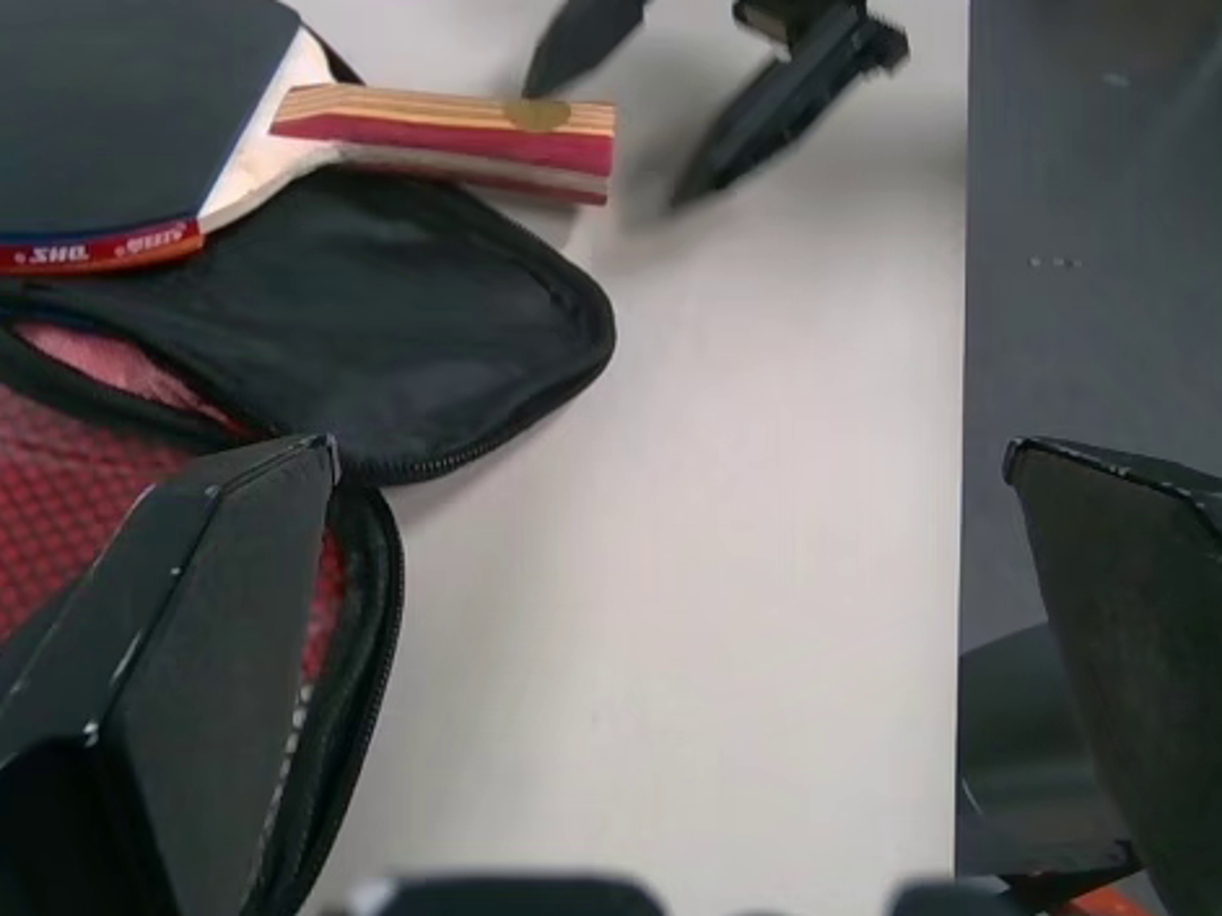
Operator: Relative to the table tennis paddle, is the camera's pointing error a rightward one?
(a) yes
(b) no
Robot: a
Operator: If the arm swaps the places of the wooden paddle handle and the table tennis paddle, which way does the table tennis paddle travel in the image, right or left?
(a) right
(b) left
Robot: a
